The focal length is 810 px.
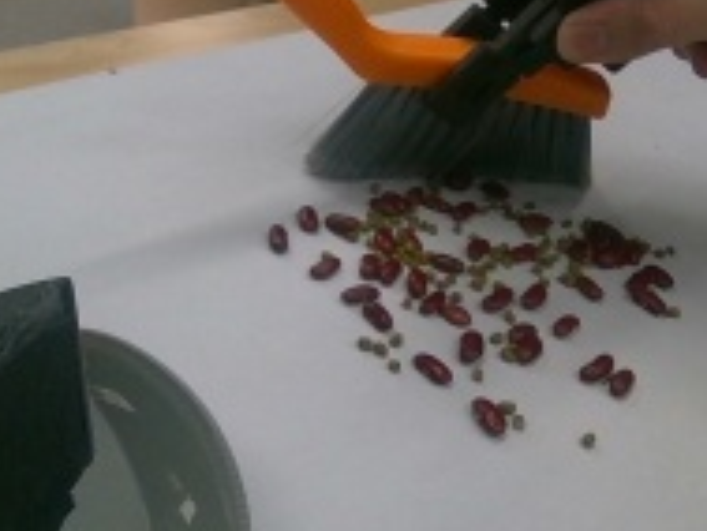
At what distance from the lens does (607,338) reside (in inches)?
12.21

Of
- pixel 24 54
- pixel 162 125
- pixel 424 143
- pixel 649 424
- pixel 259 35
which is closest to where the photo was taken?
pixel 649 424

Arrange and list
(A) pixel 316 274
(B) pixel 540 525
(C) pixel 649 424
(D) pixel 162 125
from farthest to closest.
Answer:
(D) pixel 162 125, (A) pixel 316 274, (C) pixel 649 424, (B) pixel 540 525

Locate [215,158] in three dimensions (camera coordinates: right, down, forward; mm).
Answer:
(-66, -51, 397)

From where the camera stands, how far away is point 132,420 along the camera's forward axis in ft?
0.77

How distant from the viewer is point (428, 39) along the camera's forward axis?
34.7cm

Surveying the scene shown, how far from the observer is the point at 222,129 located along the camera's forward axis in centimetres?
42.5

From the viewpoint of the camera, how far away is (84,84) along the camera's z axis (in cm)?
45.2

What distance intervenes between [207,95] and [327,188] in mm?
116

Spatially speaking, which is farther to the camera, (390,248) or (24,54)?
(24,54)

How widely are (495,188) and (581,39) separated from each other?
0.11 meters

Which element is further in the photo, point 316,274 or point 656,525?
point 316,274

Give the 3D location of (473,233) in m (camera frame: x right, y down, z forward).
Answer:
(0.054, -0.014, 0.363)

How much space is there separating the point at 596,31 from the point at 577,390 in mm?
130

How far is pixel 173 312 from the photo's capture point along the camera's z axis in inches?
11.65

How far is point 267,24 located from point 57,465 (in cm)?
57.1

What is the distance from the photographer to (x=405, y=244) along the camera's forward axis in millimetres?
347

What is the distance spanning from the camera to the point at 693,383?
29.3 cm

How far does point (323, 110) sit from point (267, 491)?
0.27 m

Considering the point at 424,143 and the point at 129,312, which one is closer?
the point at 129,312

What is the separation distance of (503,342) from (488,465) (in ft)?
0.21

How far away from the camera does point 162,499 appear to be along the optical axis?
21.6 centimetres

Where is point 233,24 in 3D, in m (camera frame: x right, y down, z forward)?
(-0.087, -0.177, 0.608)
